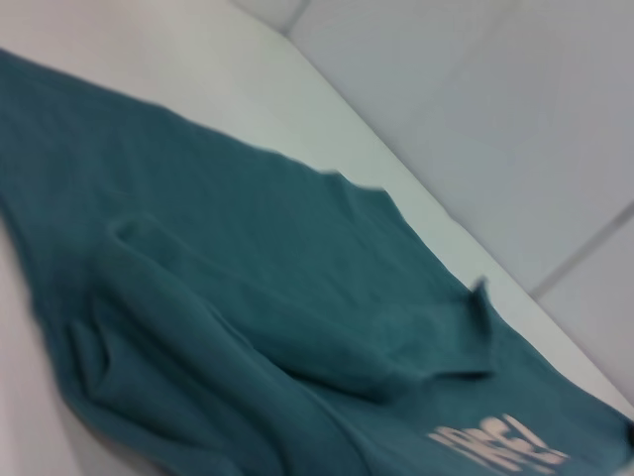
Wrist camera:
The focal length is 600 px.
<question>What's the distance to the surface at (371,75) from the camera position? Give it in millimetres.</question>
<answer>1178 mm.</answer>
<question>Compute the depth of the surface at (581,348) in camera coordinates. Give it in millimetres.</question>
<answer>874 mm.</answer>
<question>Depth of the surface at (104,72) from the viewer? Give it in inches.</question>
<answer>19.6 in.</answer>
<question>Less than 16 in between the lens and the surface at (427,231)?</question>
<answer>Nope.</answer>
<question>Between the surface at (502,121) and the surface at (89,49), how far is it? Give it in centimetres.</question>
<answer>70.0 cm.</answer>
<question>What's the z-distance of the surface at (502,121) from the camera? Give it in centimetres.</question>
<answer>100.3 cm.</answer>
